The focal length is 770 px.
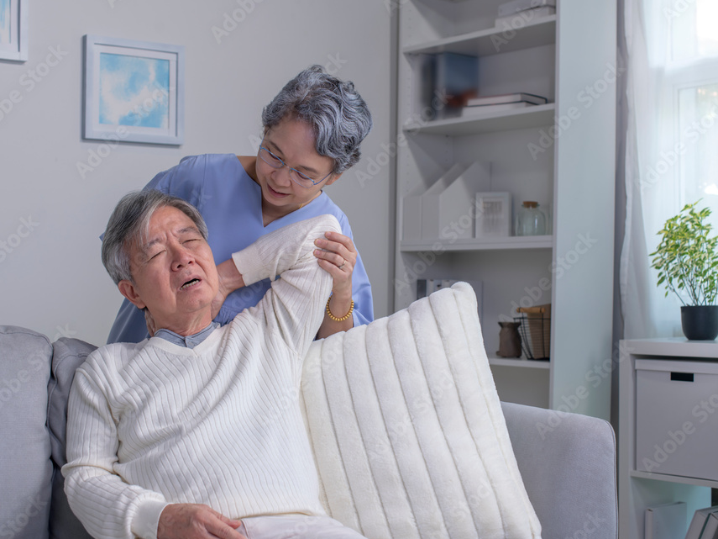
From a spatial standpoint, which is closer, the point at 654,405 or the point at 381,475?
the point at 381,475

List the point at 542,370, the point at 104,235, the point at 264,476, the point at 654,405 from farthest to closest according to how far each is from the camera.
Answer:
the point at 542,370 > the point at 654,405 > the point at 104,235 > the point at 264,476

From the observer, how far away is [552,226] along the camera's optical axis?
304 cm

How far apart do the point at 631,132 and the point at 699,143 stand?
25cm

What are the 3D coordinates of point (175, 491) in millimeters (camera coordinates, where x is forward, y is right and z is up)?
(1395, -334, -405)

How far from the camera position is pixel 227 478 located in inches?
54.8

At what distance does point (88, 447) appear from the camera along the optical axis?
4.74ft

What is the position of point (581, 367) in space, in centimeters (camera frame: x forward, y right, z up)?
(287, 83, -36)

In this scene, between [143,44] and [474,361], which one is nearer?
[474,361]

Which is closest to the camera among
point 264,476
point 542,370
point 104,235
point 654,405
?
point 264,476

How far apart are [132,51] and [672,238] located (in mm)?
2033

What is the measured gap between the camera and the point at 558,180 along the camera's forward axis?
278 centimetres

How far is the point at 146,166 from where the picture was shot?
287cm

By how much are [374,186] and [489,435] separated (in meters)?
2.01

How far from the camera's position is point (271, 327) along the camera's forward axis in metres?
1.62

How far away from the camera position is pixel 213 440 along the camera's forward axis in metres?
1.43

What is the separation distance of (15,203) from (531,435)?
1.88 m

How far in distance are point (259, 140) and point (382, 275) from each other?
2.78ft

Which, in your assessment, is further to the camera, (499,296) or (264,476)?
(499,296)

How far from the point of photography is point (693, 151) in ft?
9.41

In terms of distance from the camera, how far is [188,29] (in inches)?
117

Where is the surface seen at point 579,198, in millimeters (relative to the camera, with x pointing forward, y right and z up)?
(2857, 817, 261)

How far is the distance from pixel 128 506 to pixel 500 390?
7.55 ft
